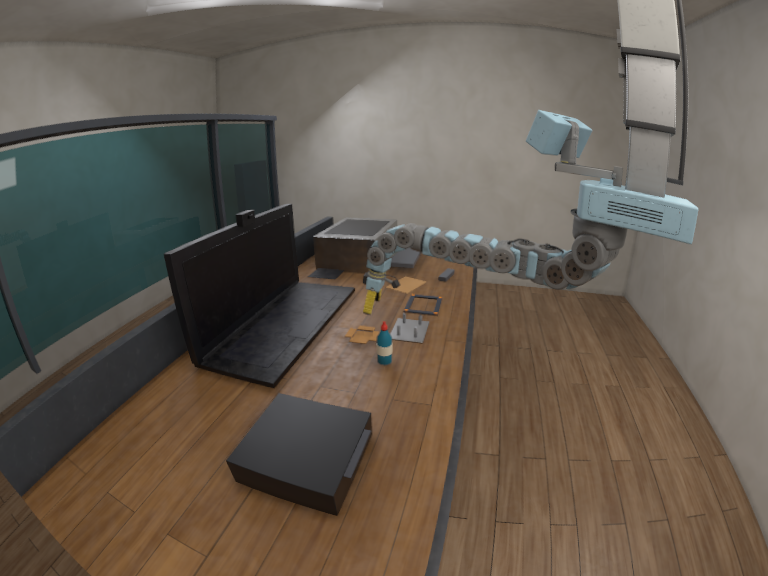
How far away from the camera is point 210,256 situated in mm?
1365

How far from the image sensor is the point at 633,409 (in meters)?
1.97

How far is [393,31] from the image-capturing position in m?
3.24

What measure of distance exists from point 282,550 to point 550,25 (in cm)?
442.0

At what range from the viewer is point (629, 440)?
172.7 cm

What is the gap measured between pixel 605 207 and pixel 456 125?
320.1cm

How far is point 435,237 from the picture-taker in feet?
3.69

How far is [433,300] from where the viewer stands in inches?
78.01

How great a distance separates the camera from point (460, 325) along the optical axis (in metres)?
1.71

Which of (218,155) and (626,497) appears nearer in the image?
(626,497)

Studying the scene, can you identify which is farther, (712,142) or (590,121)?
(590,121)

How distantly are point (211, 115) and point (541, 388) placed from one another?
3.23 metres

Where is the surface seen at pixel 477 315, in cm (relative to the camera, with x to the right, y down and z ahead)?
(90.3, 26.6, 335.9)

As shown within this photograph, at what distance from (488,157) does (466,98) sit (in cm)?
68.9

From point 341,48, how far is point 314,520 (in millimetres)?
4305

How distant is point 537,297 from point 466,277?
6.025 ft

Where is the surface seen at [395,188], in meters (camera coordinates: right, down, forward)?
(0.131, -1.137, 3.970)

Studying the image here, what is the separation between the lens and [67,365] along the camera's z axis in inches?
93.77

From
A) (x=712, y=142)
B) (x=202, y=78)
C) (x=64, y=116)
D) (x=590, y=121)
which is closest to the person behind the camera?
(x=712, y=142)

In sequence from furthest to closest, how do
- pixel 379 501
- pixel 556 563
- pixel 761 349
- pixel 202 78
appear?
pixel 202 78 > pixel 761 349 > pixel 556 563 > pixel 379 501

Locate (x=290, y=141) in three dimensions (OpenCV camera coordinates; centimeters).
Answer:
(-115.6, -181.1, 405.6)

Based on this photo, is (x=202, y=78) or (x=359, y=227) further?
(x=202, y=78)

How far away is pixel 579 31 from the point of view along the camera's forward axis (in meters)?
2.71
